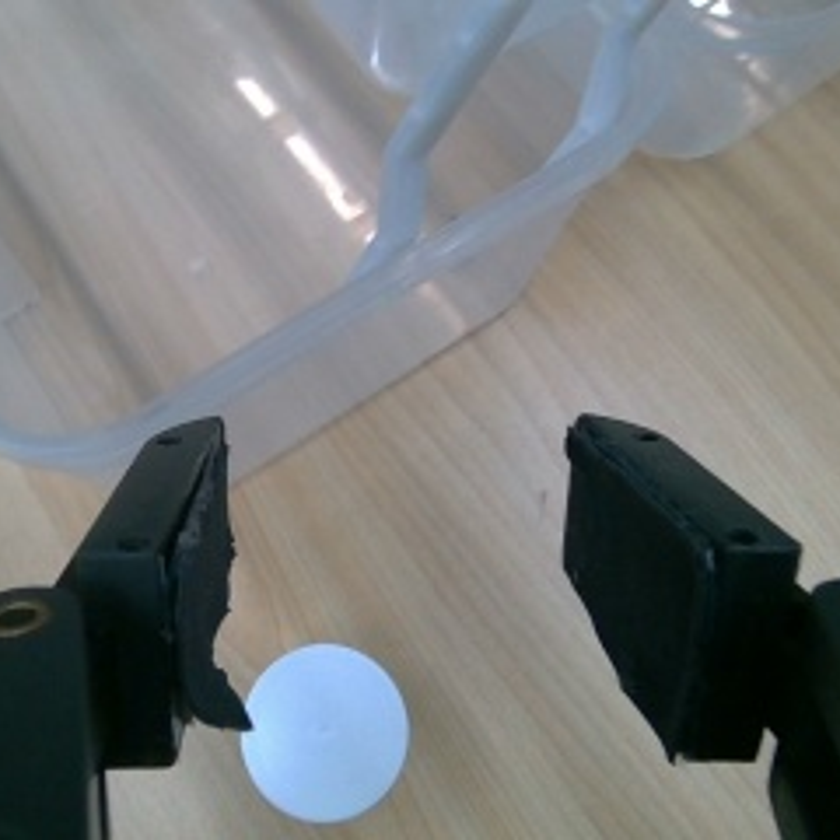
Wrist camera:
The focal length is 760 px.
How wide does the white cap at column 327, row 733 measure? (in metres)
Approx. 0.039 m.
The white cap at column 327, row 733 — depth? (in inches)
Approx. 6.9 in.
